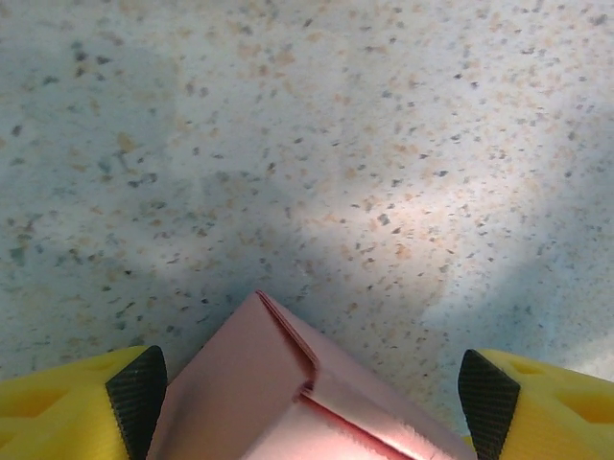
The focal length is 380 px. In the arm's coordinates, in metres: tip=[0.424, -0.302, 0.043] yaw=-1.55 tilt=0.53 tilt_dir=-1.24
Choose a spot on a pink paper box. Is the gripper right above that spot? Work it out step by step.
Pink paper box: at (270, 392)
Spot straight below the gripper: (312, 366)
Error right in the image ~ -0.016 m
Error up in the image ~ 0.007 m, after correcting for the viewing angle (in raw pixels, the point is below the landing spot)
Image right, in the arm's axes = (cos(yaw), sin(yaw)) = (cos(-1.55), sin(-1.55)) = (0.021, -1.000)
Image up, in the arm's axes = (-sin(yaw), cos(yaw)) = (1.000, 0.021)
Move = error right * image right + error up * image up = -0.016 * (0.021, -1.000) + 0.007 * (1.000, 0.021) = (0.007, 0.016) m
Goal = tip + move = (0.424, -0.302) + (0.007, 0.016) = (0.431, -0.286) m
Length of the move = sqrt(0.007**2 + 0.016**2) = 0.017 m
Lined up (within 0.02 m)? 0.017 < 0.02, so yes
